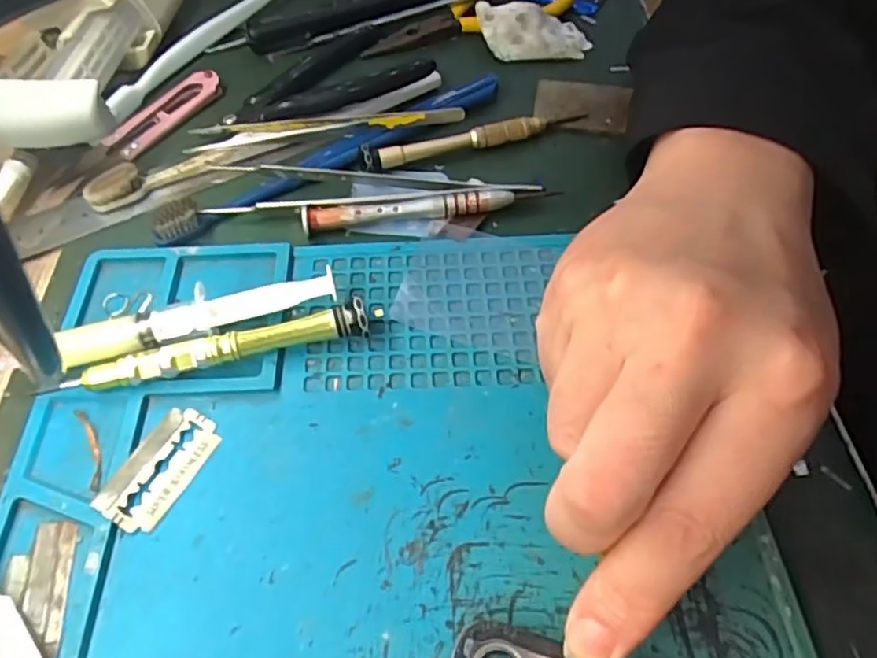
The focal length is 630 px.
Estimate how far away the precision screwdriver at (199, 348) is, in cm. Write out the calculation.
Edges: (59, 384), (379, 314)
Actual size across the line of sight ≈ 12.3 cm
Apparent size = √((379 - 59)² + (384 - 314)²) = 328 px
Distance = focal length × actual size / apparent size = 630 × 12.3 / 328 = 23.6 cm
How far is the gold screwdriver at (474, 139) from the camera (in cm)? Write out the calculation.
Edges: (364, 162), (585, 116)
Actual size across the line of sight ≈ 10.9 cm
Apparent size = √((585 - 364)² + (162 - 116)²) = 226 px
Distance = focal length × actual size / apparent size = 630 × 10.9 / 226 = 30.4 cm
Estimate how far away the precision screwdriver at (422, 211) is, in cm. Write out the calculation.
Edges: (301, 221), (518, 196)
Actual size across the line of sight ≈ 9.7 cm
Apparent size = √((518 - 301)² + (221 - 196)²) = 218 px
Distance = focal length × actual size / apparent size = 630 × 9.7 / 218 = 28.0 cm
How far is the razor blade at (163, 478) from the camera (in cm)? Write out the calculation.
Edges: (202, 414), (115, 525)
Actual size across the line of sight ≈ 4.9 cm
Apparent size = √((202 - 115)² + (525 - 414)²) = 141 px
Distance = focal length × actual size / apparent size = 630 × 4.9 / 141 = 21.9 cm
